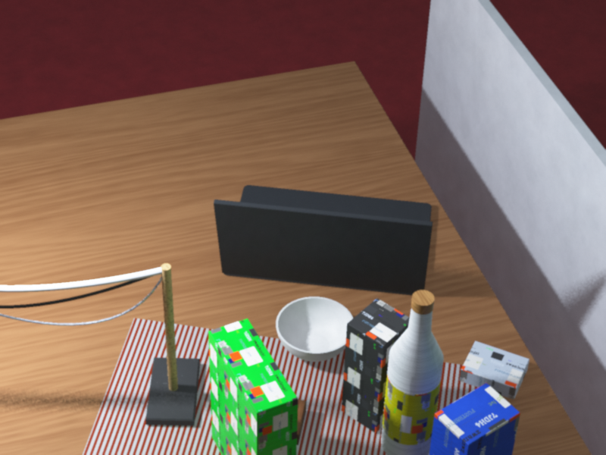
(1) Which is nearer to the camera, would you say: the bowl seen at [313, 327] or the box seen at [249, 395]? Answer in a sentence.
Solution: The box is in front.
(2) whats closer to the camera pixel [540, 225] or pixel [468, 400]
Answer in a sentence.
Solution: That would be pixel [468, 400].
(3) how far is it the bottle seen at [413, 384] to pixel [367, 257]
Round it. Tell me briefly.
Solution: 0.3 m or so.
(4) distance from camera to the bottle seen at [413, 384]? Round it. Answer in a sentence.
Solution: It's about 1.8 m away.
